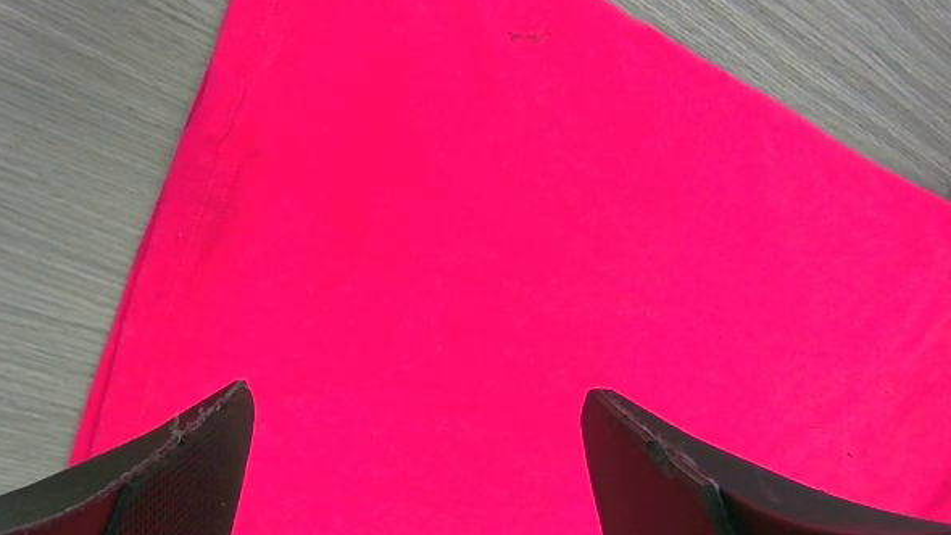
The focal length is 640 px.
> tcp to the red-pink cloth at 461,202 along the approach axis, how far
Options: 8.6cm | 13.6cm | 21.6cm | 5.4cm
13.6cm
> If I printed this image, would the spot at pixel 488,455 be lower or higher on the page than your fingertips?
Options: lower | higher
lower
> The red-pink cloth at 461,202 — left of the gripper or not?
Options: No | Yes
No
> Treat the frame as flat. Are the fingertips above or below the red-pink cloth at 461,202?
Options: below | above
below
